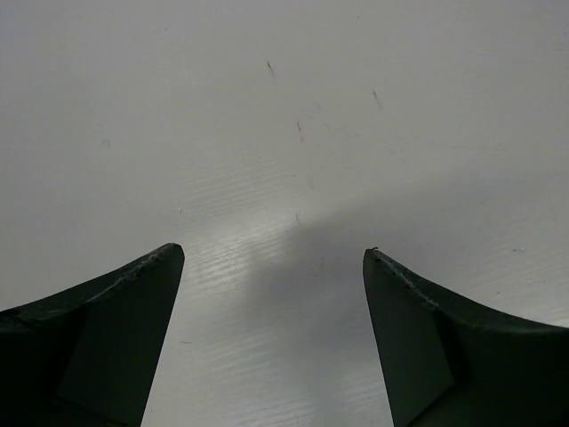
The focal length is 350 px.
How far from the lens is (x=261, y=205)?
0.881 ft

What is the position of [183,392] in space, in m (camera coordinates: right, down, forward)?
(-0.075, 0.131, 0.257)

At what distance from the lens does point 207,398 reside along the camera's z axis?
0.256 m

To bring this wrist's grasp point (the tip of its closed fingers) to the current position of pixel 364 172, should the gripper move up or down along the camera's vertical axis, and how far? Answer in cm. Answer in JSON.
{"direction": "up", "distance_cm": 5.1}

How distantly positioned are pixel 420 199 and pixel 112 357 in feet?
0.761

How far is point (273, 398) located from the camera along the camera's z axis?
254 mm

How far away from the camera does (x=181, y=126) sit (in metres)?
0.278

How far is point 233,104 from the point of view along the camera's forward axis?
0.911 feet

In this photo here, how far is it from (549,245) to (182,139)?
0.951 feet

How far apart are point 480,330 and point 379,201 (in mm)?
207

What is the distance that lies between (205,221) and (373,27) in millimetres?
205

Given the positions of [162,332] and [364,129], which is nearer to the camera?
[162,332]

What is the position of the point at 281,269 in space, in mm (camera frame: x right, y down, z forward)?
(-2, 40, 263)

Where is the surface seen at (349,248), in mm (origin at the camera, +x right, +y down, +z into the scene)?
(49, 24, 262)

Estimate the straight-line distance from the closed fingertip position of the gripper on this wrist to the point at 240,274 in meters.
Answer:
0.121

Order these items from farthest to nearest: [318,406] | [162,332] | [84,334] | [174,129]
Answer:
[174,129], [318,406], [162,332], [84,334]

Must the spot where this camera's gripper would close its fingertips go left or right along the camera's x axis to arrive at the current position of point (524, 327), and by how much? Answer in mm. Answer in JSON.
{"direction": "right", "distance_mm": 52}

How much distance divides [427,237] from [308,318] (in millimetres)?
108

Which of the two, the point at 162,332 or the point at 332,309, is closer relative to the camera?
the point at 162,332

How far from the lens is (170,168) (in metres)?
0.275

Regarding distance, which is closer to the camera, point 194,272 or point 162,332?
point 162,332

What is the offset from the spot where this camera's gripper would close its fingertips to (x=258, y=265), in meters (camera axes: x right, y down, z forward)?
(-0.014, 0.020, 0.115)

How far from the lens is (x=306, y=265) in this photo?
0.262 m

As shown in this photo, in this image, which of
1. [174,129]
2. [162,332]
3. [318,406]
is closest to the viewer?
[162,332]

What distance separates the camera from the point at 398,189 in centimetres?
26.5

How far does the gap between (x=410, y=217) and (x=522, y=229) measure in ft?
0.272

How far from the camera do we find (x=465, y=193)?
262 mm
